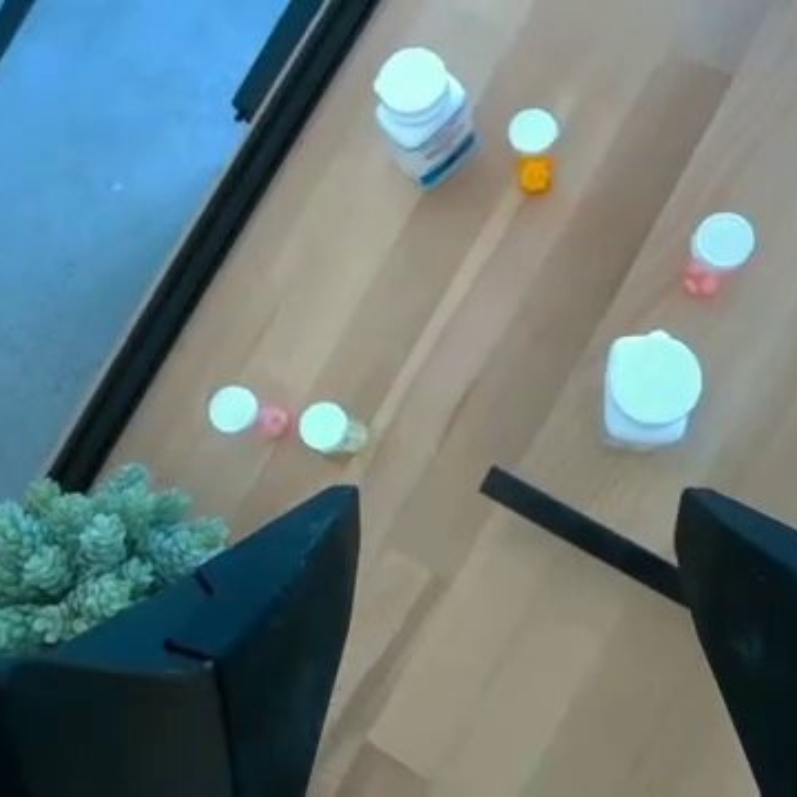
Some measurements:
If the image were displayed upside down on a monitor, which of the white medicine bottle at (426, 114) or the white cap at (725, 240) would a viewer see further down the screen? The white medicine bottle
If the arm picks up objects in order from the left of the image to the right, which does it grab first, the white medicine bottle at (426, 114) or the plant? The plant
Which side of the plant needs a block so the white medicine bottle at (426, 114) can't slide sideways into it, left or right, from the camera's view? Right
